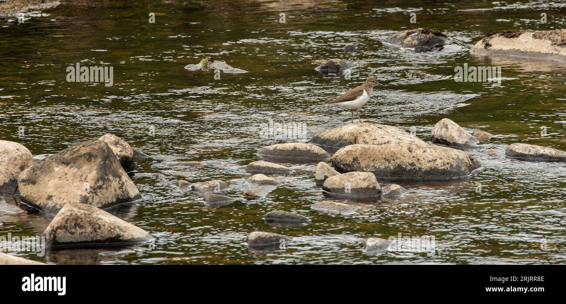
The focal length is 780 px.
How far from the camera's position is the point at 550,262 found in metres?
9.21

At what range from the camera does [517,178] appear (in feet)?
41.7

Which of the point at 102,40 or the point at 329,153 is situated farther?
the point at 102,40

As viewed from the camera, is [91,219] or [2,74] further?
[2,74]

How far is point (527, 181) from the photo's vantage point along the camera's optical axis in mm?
12539

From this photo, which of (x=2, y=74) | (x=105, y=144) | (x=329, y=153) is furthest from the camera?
(x=2, y=74)

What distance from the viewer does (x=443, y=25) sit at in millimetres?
29906

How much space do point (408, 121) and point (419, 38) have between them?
32.3 feet

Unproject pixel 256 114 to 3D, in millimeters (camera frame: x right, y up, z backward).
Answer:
(-597, 849, -17750)

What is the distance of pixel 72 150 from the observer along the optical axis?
12.0 meters

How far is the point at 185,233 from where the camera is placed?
1055 centimetres

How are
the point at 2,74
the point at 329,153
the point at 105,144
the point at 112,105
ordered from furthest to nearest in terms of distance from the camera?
the point at 2,74, the point at 112,105, the point at 329,153, the point at 105,144

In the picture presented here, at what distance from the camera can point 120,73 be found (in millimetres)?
22516

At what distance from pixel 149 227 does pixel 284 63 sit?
1340cm

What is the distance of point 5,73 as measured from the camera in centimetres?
2245

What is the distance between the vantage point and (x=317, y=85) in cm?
2064

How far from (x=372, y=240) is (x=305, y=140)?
5.86m

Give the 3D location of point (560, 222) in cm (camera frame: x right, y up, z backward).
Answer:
(379, -96, -1066)

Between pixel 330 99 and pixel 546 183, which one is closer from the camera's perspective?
pixel 546 183

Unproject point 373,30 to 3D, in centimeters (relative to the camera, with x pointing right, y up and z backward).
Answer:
(336, 454, -2914)

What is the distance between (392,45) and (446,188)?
48.7 ft

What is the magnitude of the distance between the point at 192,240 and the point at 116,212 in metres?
1.73

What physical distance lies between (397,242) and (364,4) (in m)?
27.1
